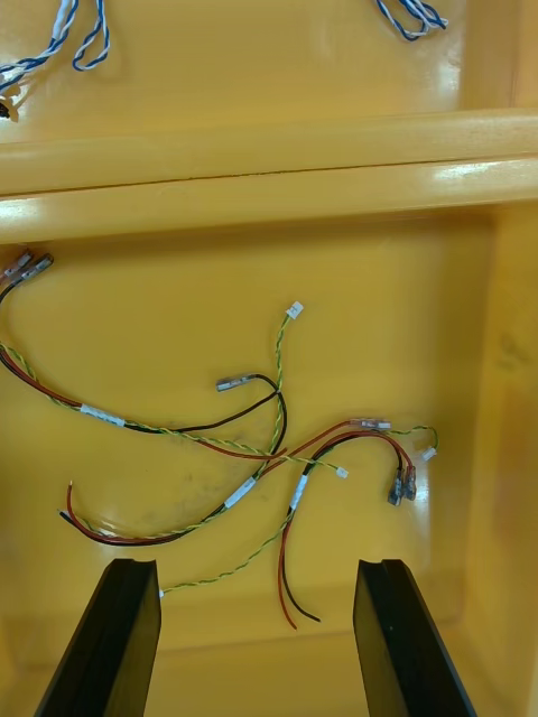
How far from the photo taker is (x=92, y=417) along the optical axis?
23.7 centimetres

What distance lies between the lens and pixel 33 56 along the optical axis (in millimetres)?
185

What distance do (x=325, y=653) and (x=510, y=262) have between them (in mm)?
264

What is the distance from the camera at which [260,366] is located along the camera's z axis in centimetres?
23.5

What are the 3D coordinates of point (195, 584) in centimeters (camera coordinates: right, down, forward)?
(-4.0, 14.2, 27.6)

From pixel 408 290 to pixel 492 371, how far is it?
0.212 feet

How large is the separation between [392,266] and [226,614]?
0.786 feet

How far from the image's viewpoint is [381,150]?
5.83 inches

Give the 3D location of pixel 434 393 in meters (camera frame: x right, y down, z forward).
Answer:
(0.098, 0.020, 0.247)

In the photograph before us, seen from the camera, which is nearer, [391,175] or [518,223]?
[391,175]

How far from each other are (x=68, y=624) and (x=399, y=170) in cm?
31.8

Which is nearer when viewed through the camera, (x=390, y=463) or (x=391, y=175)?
(x=391, y=175)

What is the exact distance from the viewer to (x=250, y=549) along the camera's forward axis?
0.271 metres

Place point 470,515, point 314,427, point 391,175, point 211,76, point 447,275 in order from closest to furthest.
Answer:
point 391,175 < point 211,76 < point 447,275 < point 314,427 < point 470,515

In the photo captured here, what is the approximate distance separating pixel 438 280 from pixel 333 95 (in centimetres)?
10.3

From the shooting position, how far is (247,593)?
28.1 cm

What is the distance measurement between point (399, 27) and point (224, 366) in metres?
0.174

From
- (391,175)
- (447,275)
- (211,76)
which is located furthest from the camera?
(447,275)

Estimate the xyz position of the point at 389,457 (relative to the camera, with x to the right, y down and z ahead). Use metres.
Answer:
(0.076, 0.058, 0.258)

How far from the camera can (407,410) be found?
249mm

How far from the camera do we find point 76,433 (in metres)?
0.239

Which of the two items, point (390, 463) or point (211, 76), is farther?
point (390, 463)

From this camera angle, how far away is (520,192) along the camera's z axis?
15.4 cm
